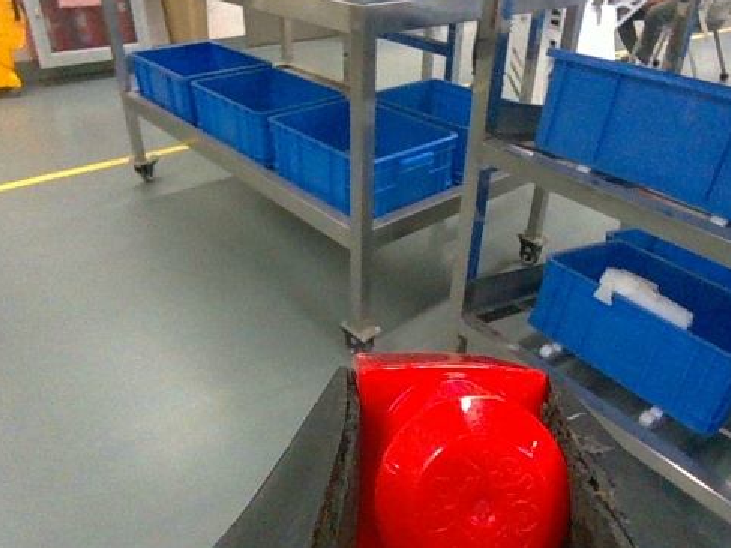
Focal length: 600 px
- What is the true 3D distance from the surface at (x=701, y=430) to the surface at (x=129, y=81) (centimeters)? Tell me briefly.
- The surface at (x=129, y=81) lies at a distance from the surface at (x=701, y=430) of about 225.0 cm.
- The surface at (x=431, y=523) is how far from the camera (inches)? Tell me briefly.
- Seen from the camera, the surface at (x=431, y=523) lies at a depth of 3.1 in.
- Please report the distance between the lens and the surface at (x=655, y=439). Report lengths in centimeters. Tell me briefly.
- The surface at (x=655, y=439) appears at a camera distance of 106.4 cm.
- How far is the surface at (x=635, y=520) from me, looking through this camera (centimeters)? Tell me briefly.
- The depth of the surface at (x=635, y=520) is 6.5 cm.
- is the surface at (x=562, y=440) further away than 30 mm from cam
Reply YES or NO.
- YES
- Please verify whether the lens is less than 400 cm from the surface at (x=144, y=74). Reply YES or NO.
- YES
